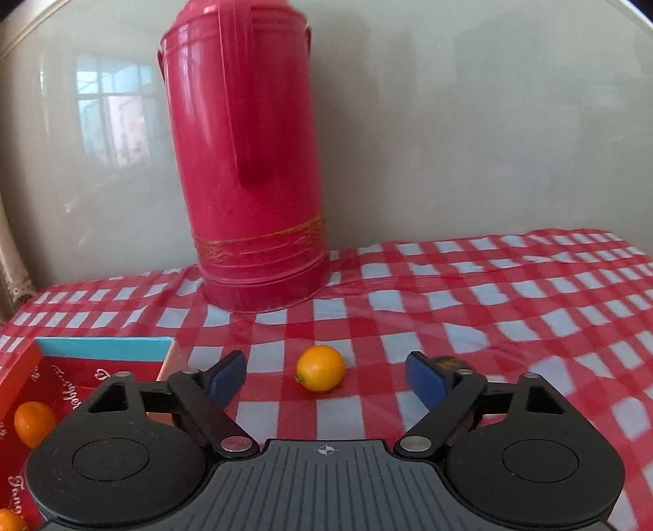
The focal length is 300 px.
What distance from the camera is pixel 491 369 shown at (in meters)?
0.199

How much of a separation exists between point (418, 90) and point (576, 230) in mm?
375

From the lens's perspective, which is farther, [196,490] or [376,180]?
[376,180]

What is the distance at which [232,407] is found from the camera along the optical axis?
19.6cm

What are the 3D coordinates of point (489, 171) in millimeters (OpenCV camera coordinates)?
(240, -161, 377)

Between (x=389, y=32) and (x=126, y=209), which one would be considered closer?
(x=389, y=32)

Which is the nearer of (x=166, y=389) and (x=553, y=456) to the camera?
(x=553, y=456)

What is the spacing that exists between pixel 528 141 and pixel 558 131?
2.94 inches

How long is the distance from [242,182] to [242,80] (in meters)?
0.084

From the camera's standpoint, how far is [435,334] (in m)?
0.241

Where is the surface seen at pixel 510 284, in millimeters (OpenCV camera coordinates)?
(204, 3, 290)

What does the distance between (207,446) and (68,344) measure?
8.55 inches

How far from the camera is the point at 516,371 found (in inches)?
7.59

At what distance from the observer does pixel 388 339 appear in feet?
0.800

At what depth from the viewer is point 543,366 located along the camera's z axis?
0.189 m

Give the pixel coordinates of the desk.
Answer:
(510, 311)

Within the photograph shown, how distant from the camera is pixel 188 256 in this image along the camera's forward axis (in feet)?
1.387

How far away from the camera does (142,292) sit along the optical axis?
1.135 feet
